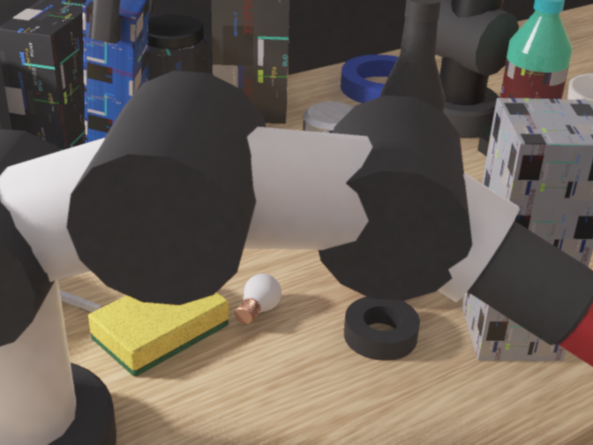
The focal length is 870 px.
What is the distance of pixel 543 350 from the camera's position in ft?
2.34

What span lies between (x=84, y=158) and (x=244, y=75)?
1.881 ft

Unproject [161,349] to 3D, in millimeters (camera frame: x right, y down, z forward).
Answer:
(-107, 101, 695)

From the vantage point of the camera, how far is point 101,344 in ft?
2.34

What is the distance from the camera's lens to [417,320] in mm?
729

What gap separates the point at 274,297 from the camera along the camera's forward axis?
747 millimetres

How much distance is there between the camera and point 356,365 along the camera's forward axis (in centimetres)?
70.8

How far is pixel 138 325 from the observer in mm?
700

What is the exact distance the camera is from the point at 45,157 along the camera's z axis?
495 mm

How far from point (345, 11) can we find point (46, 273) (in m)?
1.04

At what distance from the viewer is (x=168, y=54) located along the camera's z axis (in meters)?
0.98

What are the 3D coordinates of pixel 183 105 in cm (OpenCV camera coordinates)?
(-6.1, -6.3, 46.8)

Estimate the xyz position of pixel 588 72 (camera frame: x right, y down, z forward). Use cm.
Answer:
(40.6, -20.8, 122.3)

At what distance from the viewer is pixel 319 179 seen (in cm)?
49.4

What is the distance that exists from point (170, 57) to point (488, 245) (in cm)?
56.5

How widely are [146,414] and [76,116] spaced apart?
0.39 m
